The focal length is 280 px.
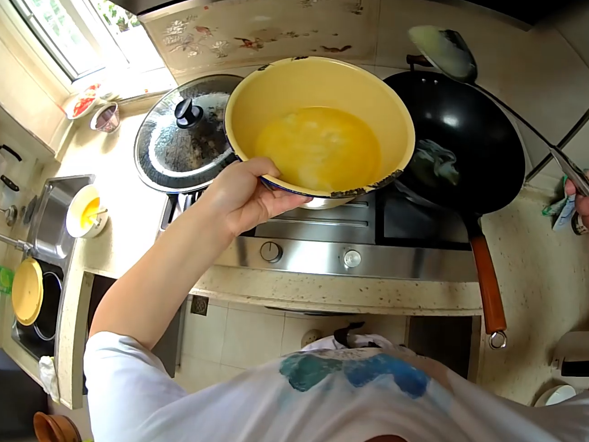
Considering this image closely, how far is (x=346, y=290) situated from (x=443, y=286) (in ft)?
0.687

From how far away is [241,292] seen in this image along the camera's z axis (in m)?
0.561

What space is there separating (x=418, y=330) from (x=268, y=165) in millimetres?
1093

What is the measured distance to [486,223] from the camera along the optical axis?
1.801 ft

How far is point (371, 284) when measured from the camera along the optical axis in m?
0.538

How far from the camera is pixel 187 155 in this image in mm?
492

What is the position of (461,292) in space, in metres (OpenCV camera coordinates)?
(0.355, 0.149, 0.503)

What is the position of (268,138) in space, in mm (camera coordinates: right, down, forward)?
(-43, -135, 439)

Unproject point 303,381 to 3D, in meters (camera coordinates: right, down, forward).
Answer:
(0.010, 0.167, 0.257)

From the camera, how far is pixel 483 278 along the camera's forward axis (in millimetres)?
319

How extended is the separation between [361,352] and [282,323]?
1.029 metres

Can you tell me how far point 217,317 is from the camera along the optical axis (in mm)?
1366

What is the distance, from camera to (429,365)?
27.9 centimetres

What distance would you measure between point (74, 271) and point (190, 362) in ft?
2.987

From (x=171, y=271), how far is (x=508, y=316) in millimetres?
658

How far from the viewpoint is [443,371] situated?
0.847 ft

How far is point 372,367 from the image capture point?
0.295 metres
